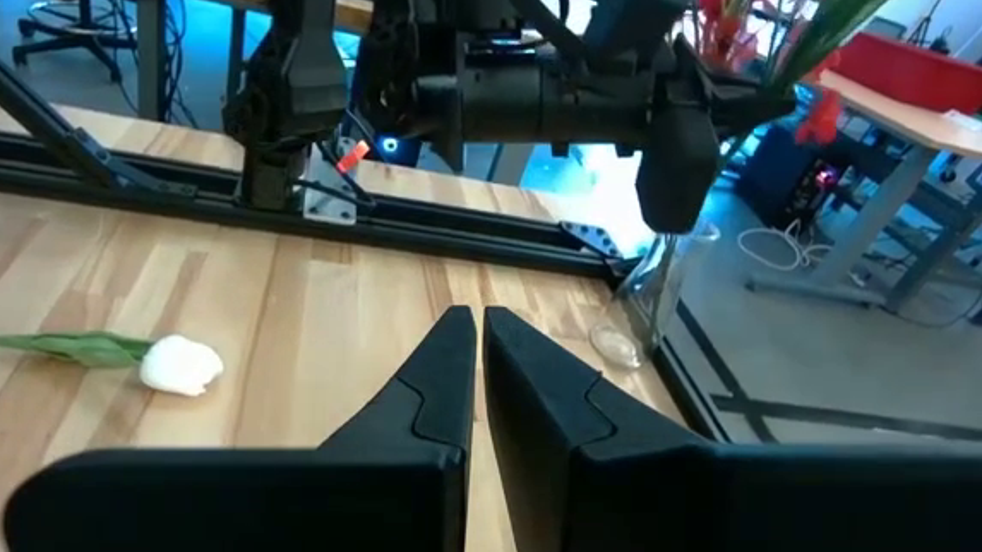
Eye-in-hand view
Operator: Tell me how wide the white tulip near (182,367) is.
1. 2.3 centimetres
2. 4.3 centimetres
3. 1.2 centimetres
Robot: 2
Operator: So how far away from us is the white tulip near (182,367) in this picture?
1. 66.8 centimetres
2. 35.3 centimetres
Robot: 2
